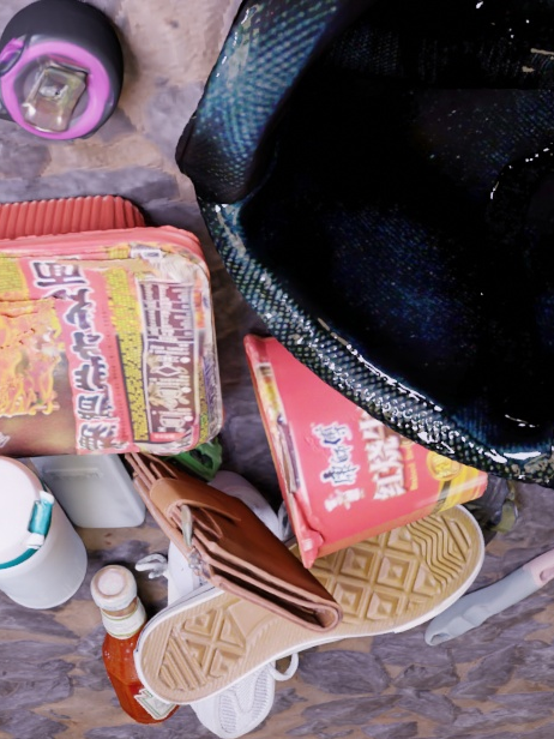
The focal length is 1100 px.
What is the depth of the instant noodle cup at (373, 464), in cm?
62.5
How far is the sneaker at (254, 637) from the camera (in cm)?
73.7
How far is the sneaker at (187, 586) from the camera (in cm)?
82.5
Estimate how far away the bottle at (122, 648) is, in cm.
90.2
